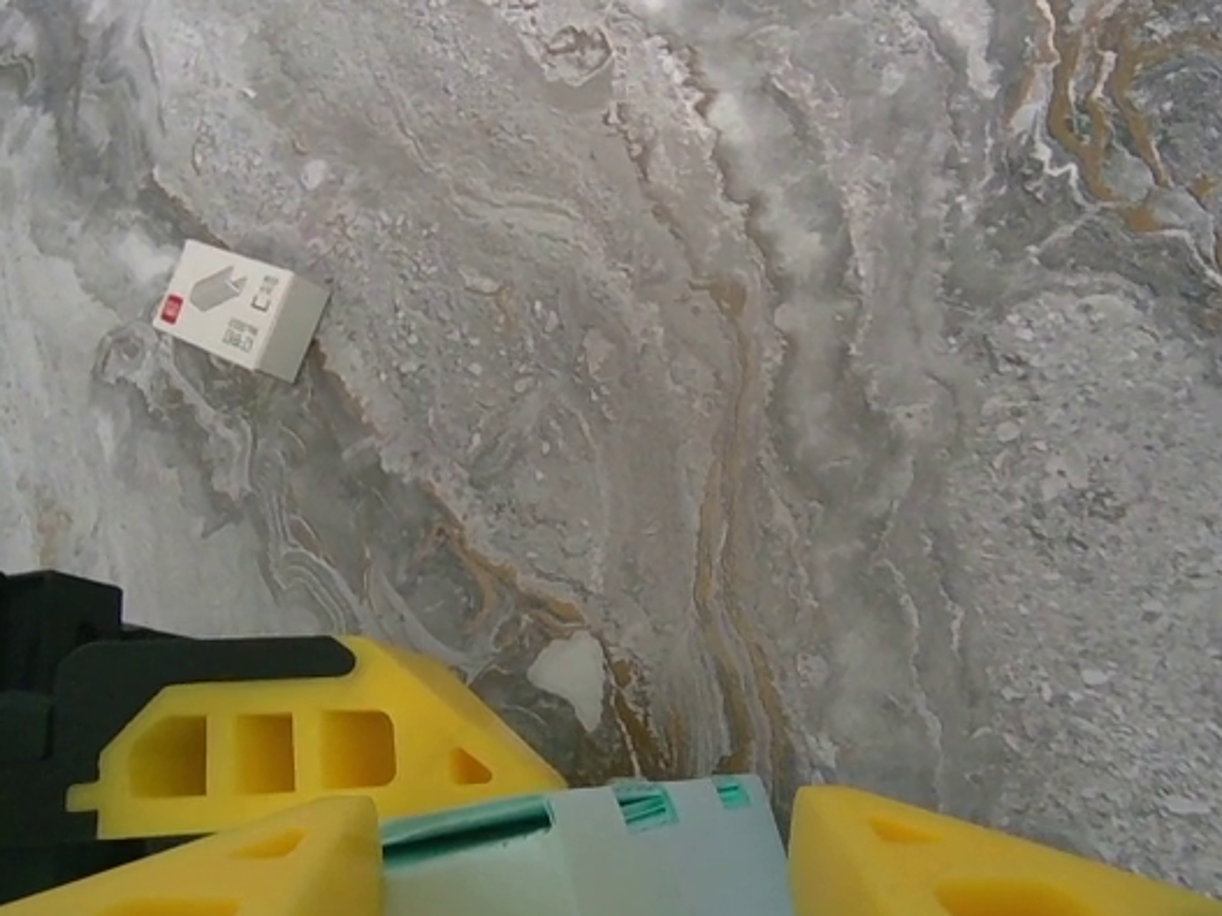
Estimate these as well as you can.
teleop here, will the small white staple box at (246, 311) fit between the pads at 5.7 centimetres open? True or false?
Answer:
True.
